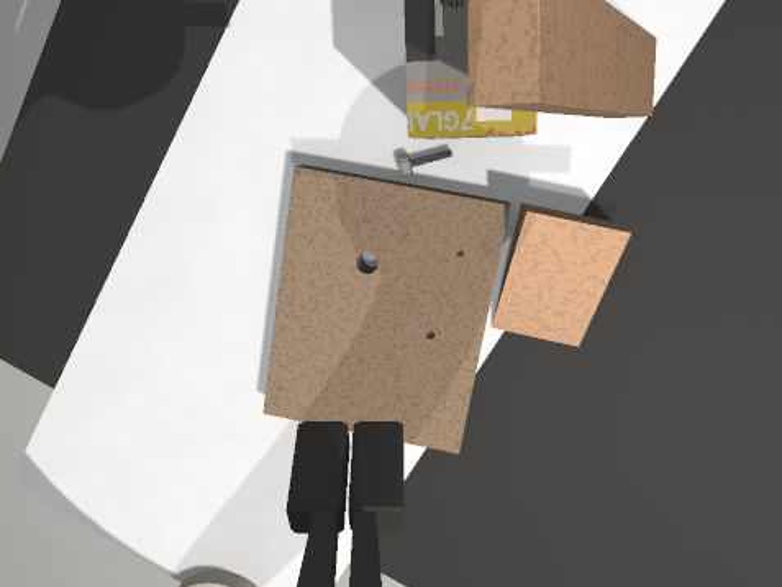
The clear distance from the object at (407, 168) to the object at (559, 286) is 0.056 m.
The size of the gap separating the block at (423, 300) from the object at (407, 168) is 0.005 m.
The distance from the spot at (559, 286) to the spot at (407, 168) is 0.128 m.
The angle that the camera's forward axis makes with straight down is 15°.
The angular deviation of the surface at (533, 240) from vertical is 57°.
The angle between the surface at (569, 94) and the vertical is 23°.
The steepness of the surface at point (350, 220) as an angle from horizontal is 0°.
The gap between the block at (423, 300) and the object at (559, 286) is 0.006 m.
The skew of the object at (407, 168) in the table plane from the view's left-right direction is 15°.
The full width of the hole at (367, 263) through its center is 0.015 m.
